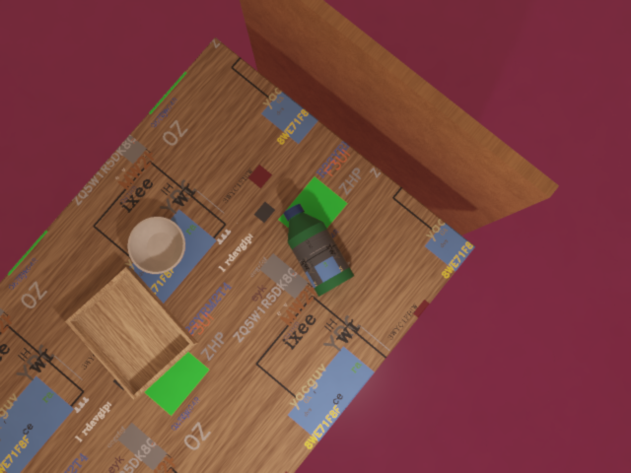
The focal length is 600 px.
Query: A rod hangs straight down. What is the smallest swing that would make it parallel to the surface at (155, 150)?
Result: 90 degrees.
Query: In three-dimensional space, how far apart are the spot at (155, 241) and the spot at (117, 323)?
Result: 14 cm.
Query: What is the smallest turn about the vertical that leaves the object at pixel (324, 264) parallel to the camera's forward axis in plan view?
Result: 30 degrees.
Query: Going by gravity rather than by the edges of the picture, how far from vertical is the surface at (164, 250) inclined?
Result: 90 degrees.
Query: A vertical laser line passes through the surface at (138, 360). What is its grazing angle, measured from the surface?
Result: 90 degrees.
